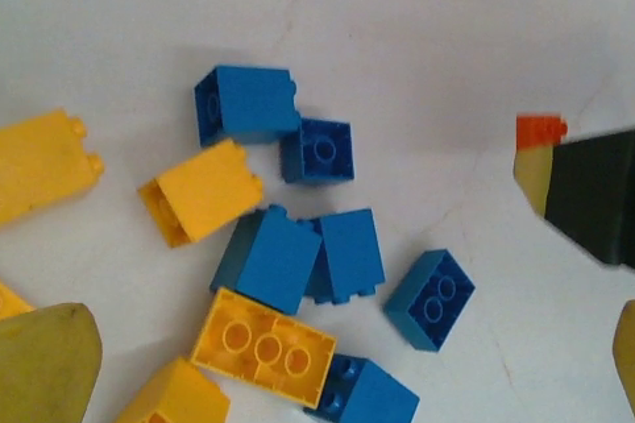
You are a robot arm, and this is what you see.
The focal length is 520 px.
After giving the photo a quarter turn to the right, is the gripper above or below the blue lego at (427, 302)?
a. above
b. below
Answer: a
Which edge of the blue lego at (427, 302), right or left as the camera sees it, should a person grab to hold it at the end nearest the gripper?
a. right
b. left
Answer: b
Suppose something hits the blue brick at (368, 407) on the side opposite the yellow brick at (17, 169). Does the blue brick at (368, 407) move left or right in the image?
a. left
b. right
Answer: a
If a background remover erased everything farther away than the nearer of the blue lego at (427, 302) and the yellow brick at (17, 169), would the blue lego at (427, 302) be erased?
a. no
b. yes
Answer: b
